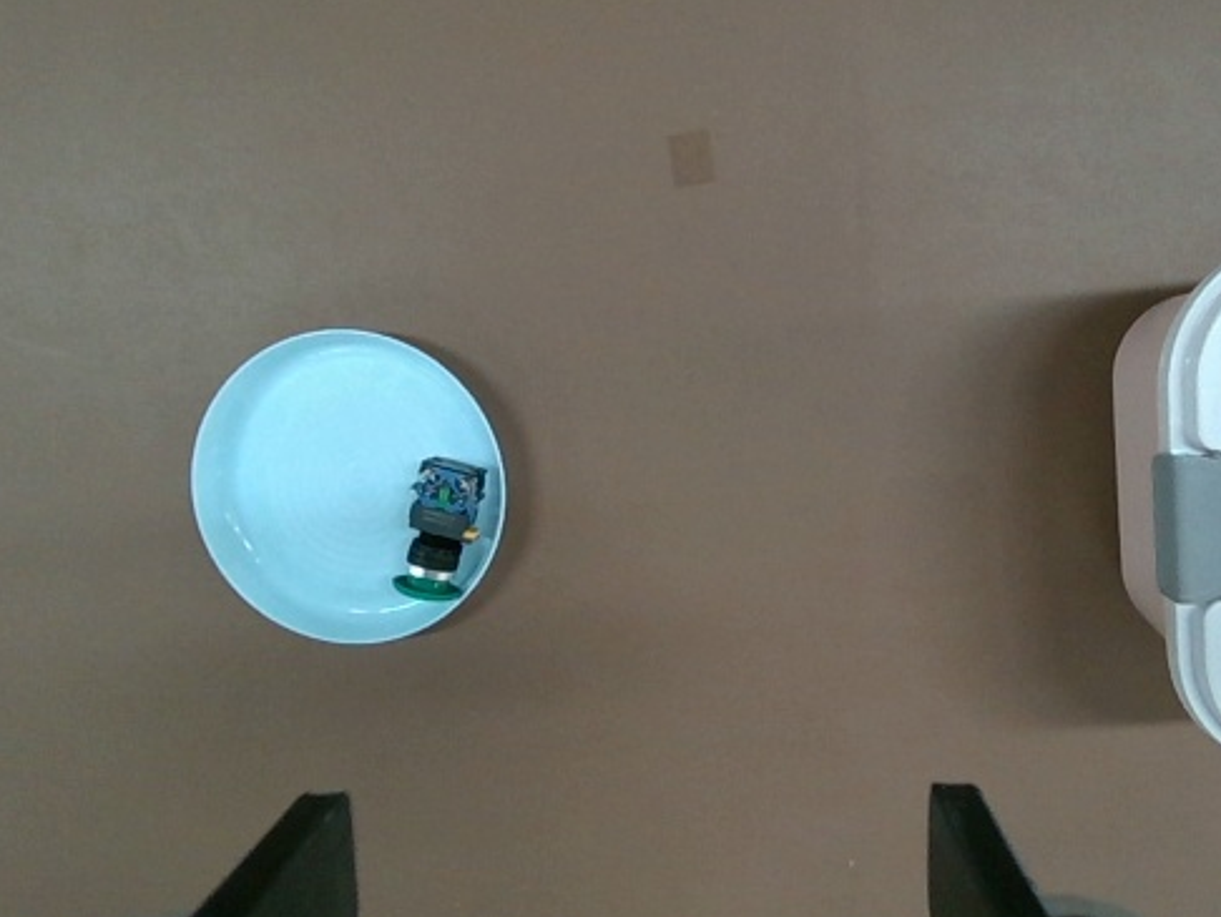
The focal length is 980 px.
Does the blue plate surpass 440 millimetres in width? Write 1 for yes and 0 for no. 0
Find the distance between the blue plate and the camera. 574 millimetres
